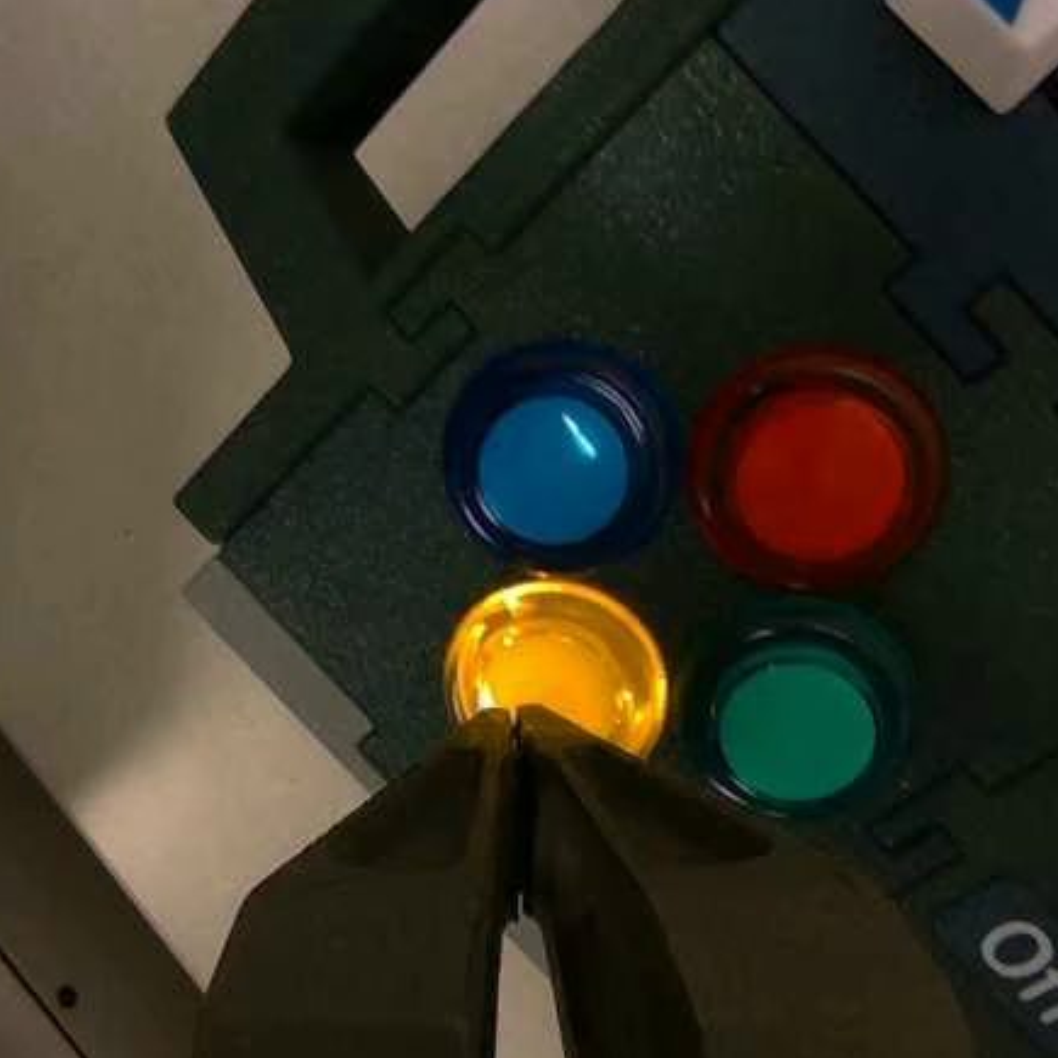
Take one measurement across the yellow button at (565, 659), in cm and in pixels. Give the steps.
Physical span ≈ 3.2 cm
Edges: (450, 638), (668, 679)
Span in the image = sqrt((668 - 450)^2 + (679 - 638)^2) = 222 px
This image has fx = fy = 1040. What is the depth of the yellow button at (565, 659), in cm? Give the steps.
Distance from the camera = focal length * physical span / span in the image = 1040 * 3.2 / 222 = 15.0 cm
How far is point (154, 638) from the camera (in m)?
0.274
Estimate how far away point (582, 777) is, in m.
0.109
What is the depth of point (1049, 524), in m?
0.131
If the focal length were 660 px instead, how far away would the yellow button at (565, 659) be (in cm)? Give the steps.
Distance from the camera = focal length * physical span / span in the image = 660 * 3.2 / 222 = 9.5 cm
